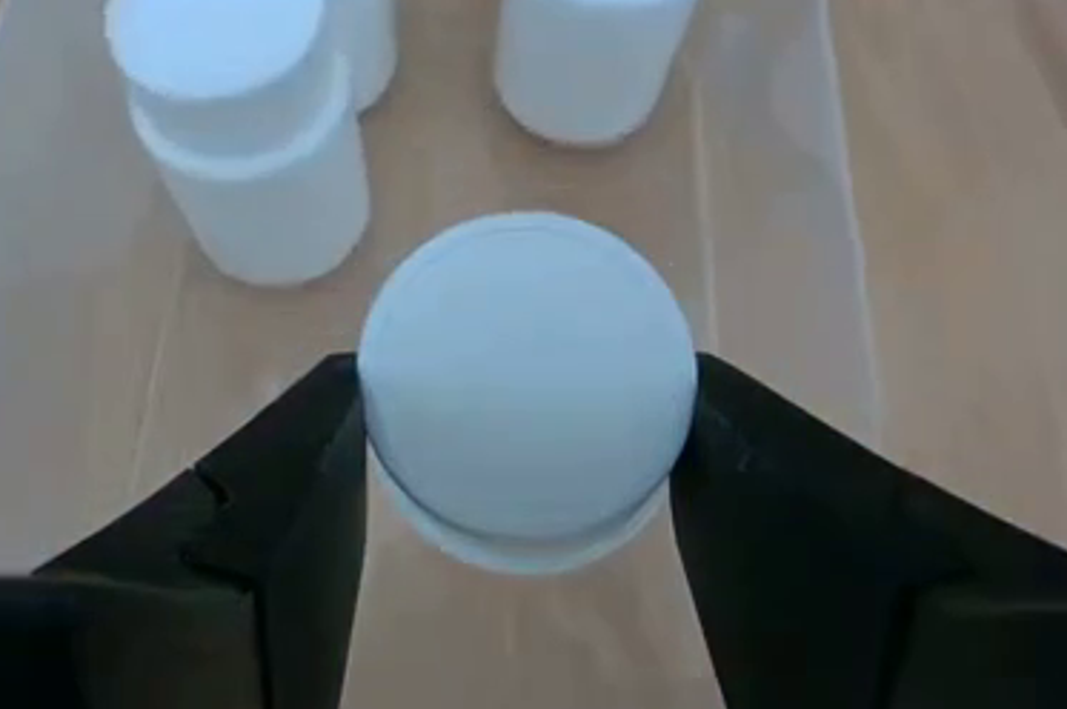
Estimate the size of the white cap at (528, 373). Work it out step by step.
Real size: about 3.7 cm
Edge pixels: (503, 215), (560, 570)
Size in pixels = sqrt((560 - 503)^2 + (570 - 215)^2) = 360 px
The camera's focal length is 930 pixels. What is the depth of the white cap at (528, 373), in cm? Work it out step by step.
Depth = focal length * real size / size in pixels = 930 * 3.7 / 360 = 9.6 cm
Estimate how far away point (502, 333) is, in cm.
9.5
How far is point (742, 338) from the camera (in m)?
0.201
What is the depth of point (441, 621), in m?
0.174
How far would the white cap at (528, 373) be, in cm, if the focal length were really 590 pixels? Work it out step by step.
Depth = focal length * real size / size in pixels = 590 * 3.7 / 360 = 6.1 cm
